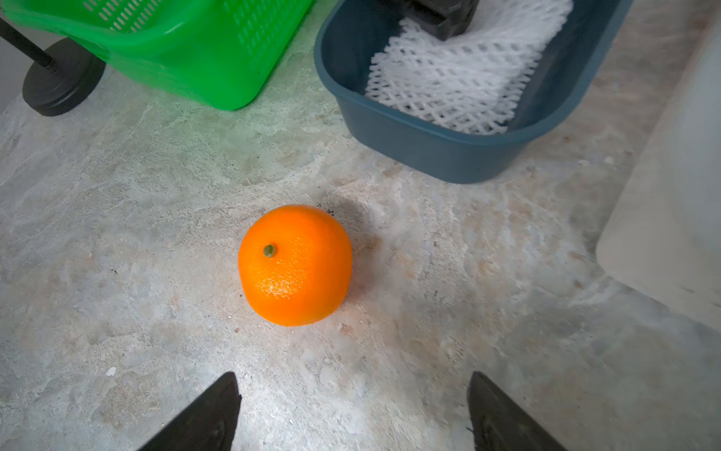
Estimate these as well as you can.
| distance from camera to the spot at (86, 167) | 0.30 meters |
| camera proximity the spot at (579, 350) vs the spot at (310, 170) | the spot at (579, 350) |
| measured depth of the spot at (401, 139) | 0.17 meters |
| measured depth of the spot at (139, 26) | 0.33 meters |
